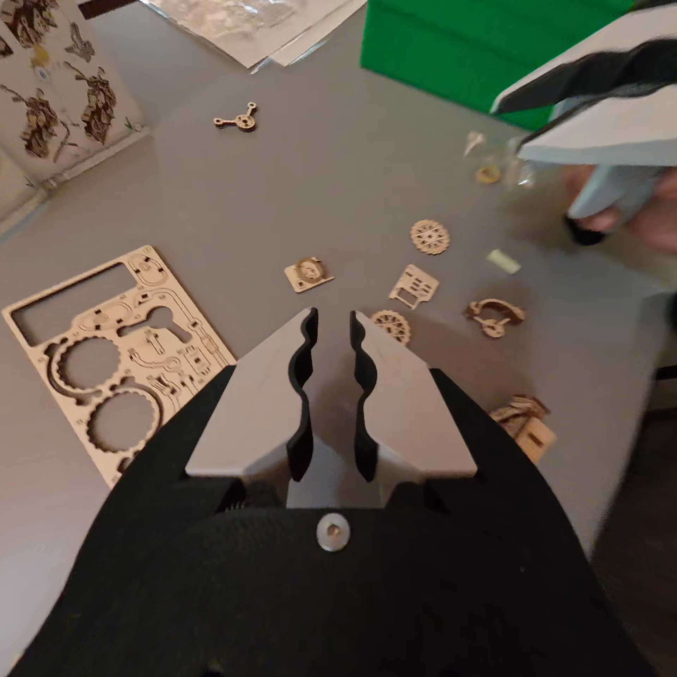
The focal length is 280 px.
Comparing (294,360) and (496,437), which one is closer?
(496,437)

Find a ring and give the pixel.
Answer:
(309,274)

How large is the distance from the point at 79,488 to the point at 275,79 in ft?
1.178

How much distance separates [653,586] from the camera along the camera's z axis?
0.153 m

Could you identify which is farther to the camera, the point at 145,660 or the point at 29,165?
the point at 29,165

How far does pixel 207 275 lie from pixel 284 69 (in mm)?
235

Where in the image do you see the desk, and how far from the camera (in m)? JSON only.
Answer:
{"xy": [256, 205], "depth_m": 0.227}

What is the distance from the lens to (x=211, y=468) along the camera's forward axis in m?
0.064

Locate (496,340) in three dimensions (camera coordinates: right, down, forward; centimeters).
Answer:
(12.5, 0.1, 22.6)

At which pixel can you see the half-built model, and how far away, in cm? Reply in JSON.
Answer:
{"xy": [522, 425], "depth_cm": 16.2}

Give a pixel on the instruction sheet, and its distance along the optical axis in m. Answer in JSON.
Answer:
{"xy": [55, 84], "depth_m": 0.179}

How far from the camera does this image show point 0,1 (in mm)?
151

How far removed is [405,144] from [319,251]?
0.153m

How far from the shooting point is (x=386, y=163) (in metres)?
0.264

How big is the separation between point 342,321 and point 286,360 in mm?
115

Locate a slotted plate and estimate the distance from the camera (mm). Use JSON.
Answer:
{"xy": [415, 287], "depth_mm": 225}

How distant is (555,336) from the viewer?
0.235 meters

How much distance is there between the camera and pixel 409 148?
0.275 meters

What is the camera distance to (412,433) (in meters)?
0.073

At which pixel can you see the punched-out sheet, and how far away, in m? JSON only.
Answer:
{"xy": [121, 351], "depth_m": 0.175}

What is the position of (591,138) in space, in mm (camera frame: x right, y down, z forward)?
(95, -75, 107)

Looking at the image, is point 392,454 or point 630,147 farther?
point 630,147

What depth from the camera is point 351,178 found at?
251 millimetres
